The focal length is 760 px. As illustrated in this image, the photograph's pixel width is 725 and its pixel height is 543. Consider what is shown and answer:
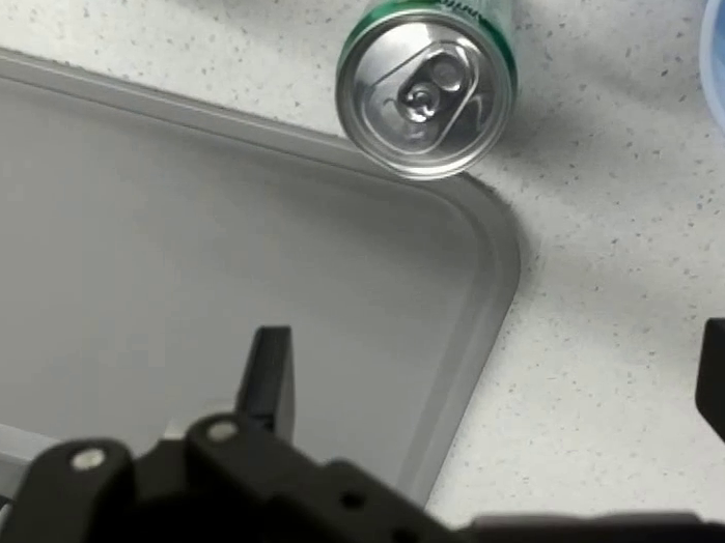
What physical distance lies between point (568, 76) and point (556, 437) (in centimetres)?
22.1

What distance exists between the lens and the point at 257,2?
0.327 meters

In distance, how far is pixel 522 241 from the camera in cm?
37.5

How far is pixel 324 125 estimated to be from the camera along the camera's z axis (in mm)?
355

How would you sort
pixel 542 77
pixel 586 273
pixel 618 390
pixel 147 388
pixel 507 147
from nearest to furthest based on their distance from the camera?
pixel 542 77 → pixel 507 147 → pixel 586 273 → pixel 618 390 → pixel 147 388

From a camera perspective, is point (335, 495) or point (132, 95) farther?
point (132, 95)

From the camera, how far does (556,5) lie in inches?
12.11

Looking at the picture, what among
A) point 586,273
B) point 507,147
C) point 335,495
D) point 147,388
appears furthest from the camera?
point 147,388

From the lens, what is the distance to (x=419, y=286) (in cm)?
39.7

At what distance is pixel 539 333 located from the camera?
0.405 metres

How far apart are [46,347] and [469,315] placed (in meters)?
0.265

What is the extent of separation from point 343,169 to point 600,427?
8.42 inches

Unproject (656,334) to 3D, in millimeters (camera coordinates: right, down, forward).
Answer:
(152, 32, 393)

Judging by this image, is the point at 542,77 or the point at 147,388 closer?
the point at 542,77

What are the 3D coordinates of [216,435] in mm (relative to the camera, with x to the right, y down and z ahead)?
(-21, 24, 111)

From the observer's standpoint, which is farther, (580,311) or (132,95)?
(580,311)

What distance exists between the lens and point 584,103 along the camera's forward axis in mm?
329

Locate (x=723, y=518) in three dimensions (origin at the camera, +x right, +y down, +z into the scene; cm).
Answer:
(21.8, 15.0, 46.2)

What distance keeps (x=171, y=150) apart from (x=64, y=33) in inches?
2.81

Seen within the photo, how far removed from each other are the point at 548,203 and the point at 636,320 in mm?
84

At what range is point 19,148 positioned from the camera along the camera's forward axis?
389mm

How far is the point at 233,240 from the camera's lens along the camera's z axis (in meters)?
0.400

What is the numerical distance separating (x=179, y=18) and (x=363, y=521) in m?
0.299
